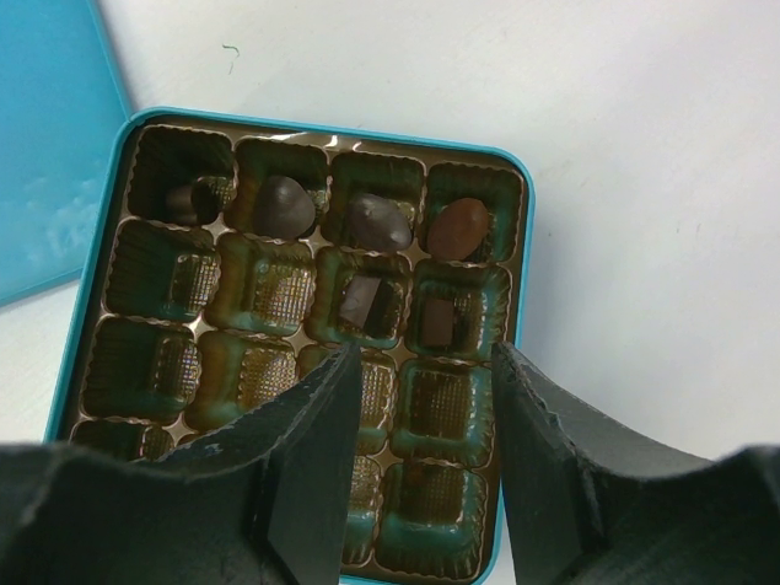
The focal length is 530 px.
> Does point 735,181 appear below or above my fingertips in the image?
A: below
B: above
B
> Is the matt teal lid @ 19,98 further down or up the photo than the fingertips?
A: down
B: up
B
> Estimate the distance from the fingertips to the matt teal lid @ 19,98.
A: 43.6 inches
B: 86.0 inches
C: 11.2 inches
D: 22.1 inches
C
